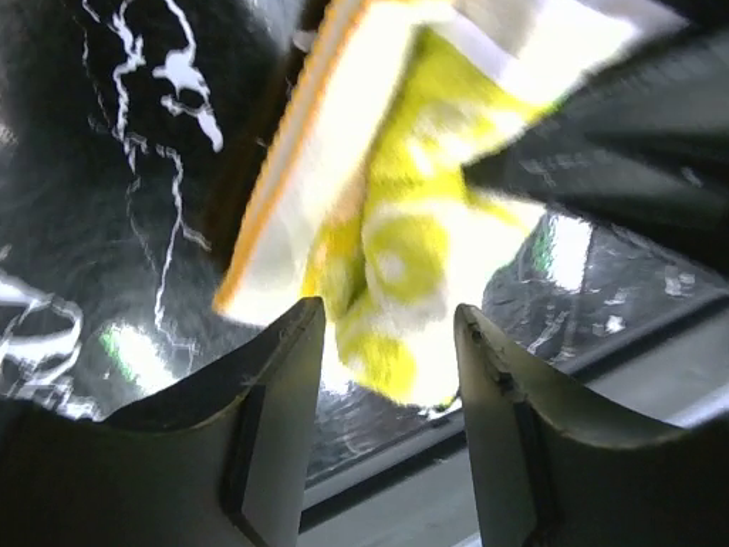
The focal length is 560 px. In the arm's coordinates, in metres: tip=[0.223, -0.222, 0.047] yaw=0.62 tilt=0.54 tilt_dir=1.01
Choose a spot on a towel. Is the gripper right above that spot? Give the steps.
Towel: pixel (471, 13)
Going straight down, the gripper lands at: (384, 308)
Gap right in the picture ~ 0.022 m
Gap up in the picture ~ 0.074 m
Picture right, in the arm's axes = (cos(yaw), sin(yaw)) = (cos(0.62), sin(0.62)) = (0.814, 0.581)
Picture up, in the arm's axes = (-sin(yaw), cos(yaw)) = (-0.581, 0.814)
Move = gap right * picture right + gap up * picture up = 0.022 * (0.814, 0.581) + 0.074 * (-0.581, 0.814) = (-0.025, 0.073) m
Target = tip + move = (0.223, -0.222) + (-0.025, 0.073) = (0.198, -0.149) m
Distance to move = sqrt((-0.025)**2 + 0.073**2) = 0.077 m
Lined up (within 0.02 m)? 0.077 >= 0.02, so no
